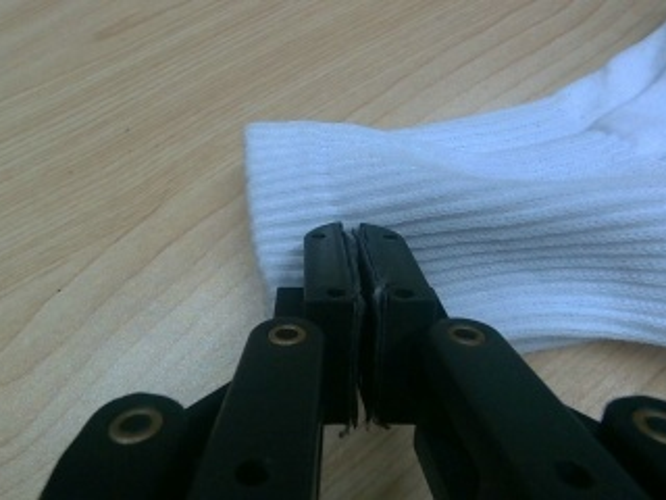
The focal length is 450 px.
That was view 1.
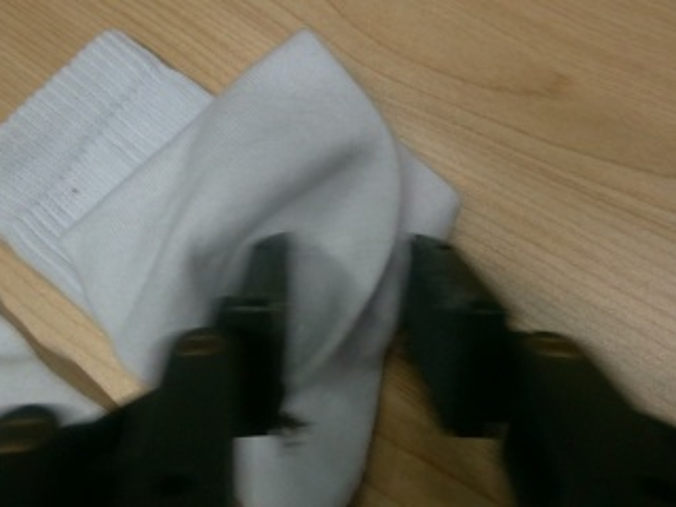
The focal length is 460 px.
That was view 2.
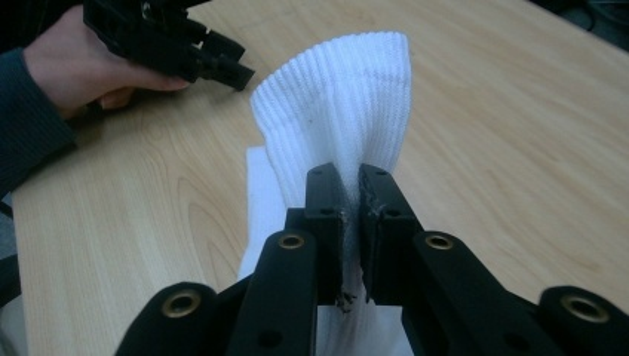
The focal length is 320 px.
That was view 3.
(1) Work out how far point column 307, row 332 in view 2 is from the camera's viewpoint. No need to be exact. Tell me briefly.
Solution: Looks like 9 centimetres.
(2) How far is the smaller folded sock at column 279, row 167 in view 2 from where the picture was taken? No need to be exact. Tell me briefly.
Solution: 10 centimetres.
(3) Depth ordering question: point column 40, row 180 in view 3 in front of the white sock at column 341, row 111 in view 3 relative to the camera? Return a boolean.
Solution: False
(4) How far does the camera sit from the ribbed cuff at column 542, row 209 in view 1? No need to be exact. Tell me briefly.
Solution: It's 10 centimetres away.
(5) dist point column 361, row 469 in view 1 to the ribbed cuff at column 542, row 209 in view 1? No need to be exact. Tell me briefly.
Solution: Best guess: 7 centimetres.
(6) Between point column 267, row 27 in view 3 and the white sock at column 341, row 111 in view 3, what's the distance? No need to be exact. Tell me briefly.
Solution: roughly 32 centimetres
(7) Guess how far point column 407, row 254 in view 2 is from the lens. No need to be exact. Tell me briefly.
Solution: Approximately 10 centimetres.
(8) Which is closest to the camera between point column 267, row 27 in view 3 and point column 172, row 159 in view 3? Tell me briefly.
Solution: Should be point column 172, row 159 in view 3.
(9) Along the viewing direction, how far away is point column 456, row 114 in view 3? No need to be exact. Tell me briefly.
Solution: The depth is 31 centimetres.
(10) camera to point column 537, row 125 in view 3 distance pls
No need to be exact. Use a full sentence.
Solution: The camera is 30 centimetres from point column 537, row 125 in view 3.
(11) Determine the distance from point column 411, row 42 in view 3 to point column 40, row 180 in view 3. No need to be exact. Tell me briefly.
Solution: I get 40 centimetres.
